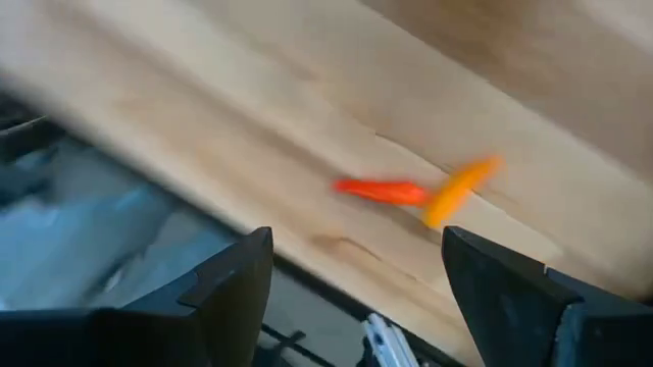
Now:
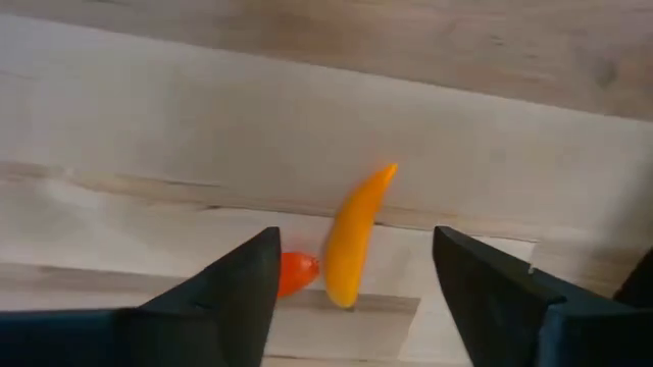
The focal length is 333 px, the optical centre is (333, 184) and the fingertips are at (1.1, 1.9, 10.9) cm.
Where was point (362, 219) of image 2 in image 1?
[465, 184]
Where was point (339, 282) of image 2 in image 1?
[435, 214]
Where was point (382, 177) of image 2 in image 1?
[488, 163]
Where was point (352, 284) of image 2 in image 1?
[441, 218]
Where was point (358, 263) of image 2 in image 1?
[450, 209]
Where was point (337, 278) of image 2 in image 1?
[435, 211]
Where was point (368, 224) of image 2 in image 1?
[469, 187]
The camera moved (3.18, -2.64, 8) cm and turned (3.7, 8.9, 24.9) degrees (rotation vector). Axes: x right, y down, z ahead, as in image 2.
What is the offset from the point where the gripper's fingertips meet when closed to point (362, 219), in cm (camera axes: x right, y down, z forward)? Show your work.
Same point in image 1: (465, 184)
Lens distortion: small
Corrected for the turn = (465, 184) rotated by (-3.7, -8.9, -24.9) degrees = (402, 162)
Disparity in y = 162 − 219 = -57 px
Pixels from centre = 162 − 184 = -22 px
Depth = (focal length × move down − pixels from centre × move ahead) / disparity = (333 × (-2.64) − (-22) × 8) / (-57) = (-879.12 − (-176)) / (-57) = -703.12 / (-57) = 12.3 cm
Right of the camera = (x − centre x) × depth / focal length = (362 − 333) × 12.3 / 333 = 1.1 cm
Down from the camera = (y − centre y) × depth / focal length = (219 − 184) × 12.3 / 333 = 1.3 cm
Offset = (right, down, depth) − fingertips = (1.1, 1.3, 12.3) − (1.1, 1.9, 10.9) = (0.0, -0.6, 1.4) cm
Between the fingers? maybe
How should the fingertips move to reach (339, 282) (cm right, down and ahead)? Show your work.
Same point in image 1: (435, 214)
Lens distortion: small
Corrected for the turn = (435, 214) rotated by (-3.7, -8.9, -24.9) degrees = (390, 200)
Disparity in y = 200 − 282 = -82 px
Pixels from centre = 200 − 184 = 16 px
Depth = (focal length × move down − pixels from centre × move ahead) / disparity = (333 × (-2.64) − 16 × 8) / (-82) = (-879.12 − 128) / (-82) = -1007.12 / (-82) = 12.3 cm
Right of the camera = (x − centre x) × depth / focal length = (339 − 333) × 12.3 / 333 = 0.2 cm
Down from the camera = (y − centre y) × depth / focal length = (282 − 184) × 12.3 / 333 = 3.6 cm
Offset = (right, down, depth) − fingertips = (0.2, 3.6, 12.3) − (1.1, 1.9, 10.9) = (-0.9, 1.7, 1.4) cm
Between the fingers? no
